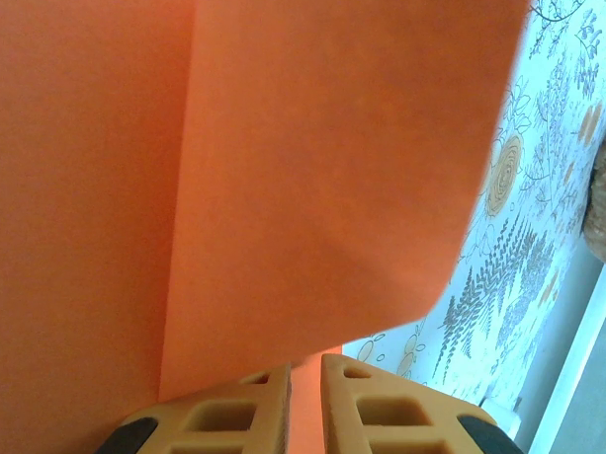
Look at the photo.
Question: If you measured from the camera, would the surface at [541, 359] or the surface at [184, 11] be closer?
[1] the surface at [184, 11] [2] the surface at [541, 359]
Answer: 1

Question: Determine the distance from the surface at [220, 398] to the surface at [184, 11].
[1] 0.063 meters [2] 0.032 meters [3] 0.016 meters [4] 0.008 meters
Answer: 1

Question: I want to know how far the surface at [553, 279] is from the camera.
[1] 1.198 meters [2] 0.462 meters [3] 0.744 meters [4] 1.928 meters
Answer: 2

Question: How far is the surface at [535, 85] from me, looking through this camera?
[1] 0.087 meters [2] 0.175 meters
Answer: 2

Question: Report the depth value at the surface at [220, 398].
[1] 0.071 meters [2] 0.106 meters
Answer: 1

